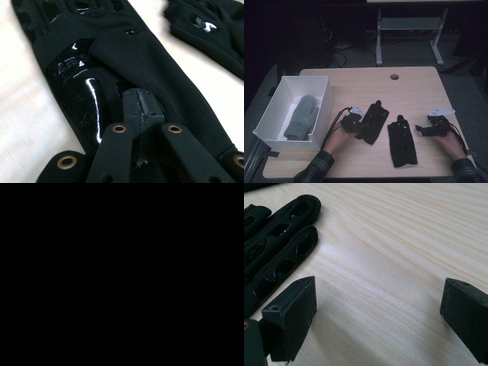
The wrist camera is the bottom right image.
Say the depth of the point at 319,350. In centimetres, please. 9.3 cm.
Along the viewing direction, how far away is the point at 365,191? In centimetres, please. 16.1 cm.
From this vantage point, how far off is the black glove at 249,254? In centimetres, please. 10.8 cm.
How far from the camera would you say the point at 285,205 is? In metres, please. 0.136 m.
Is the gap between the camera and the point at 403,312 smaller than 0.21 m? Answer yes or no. Yes.
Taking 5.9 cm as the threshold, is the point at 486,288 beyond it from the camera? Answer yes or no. Yes.
